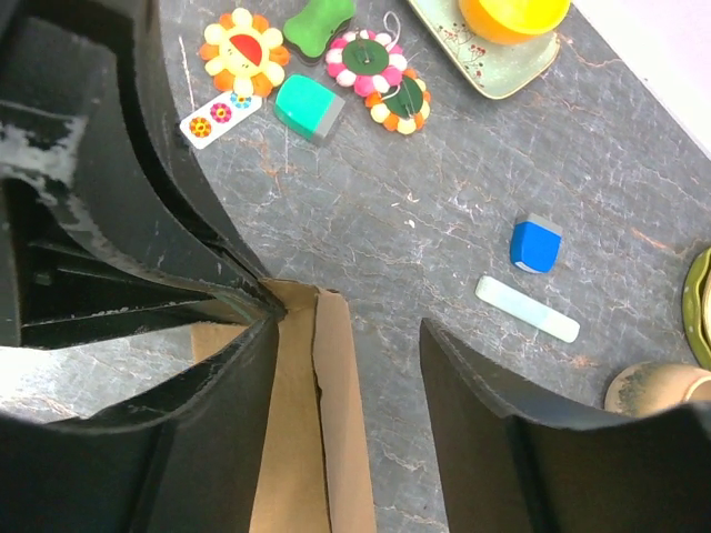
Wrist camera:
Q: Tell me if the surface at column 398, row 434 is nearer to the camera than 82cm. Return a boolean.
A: True
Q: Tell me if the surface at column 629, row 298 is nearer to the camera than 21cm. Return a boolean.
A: False
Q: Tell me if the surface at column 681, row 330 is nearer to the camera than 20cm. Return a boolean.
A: False
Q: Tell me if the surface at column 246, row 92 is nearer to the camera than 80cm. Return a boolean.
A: True
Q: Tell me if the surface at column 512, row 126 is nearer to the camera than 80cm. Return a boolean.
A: True
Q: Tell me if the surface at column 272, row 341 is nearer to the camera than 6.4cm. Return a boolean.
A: False
